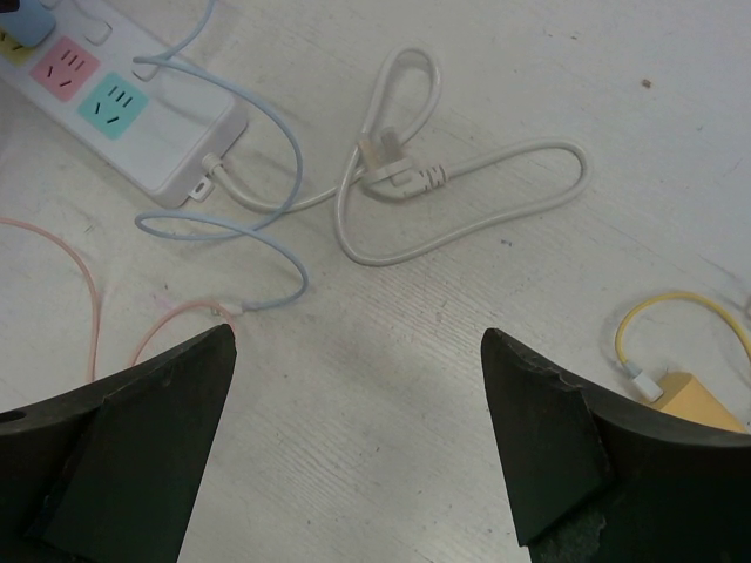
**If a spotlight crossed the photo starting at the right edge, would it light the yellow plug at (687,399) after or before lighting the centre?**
Before

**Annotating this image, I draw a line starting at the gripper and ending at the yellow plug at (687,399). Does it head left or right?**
Right

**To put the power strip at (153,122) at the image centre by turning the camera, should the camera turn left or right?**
Left

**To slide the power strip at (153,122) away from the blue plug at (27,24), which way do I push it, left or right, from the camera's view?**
Right

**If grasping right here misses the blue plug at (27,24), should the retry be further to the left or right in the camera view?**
Left

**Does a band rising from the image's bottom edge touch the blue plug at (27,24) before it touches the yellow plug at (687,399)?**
No

